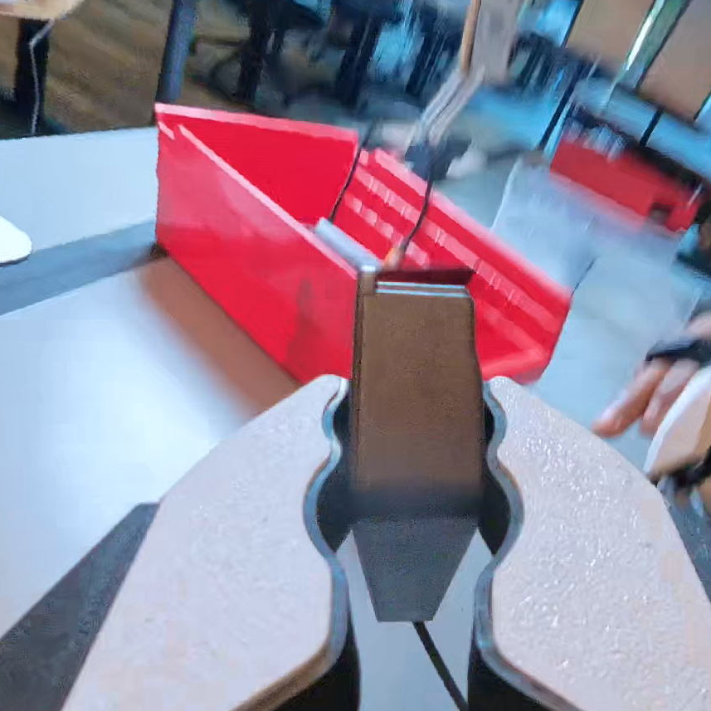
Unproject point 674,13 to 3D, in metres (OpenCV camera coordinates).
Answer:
(1.215, -1.260, 2.588)

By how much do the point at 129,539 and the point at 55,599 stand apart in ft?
0.038

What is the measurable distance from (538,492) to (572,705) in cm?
3.4

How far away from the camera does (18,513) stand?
0.320 m

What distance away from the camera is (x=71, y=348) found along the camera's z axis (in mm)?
433

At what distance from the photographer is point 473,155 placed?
144.0cm

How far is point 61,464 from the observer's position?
0.354 meters

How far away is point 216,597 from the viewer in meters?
0.078

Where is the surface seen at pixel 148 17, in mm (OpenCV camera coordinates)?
(-1146, -1877, 4213)

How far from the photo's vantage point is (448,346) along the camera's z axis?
4.54 inches

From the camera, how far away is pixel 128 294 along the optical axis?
504mm

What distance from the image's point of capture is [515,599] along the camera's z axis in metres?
0.075
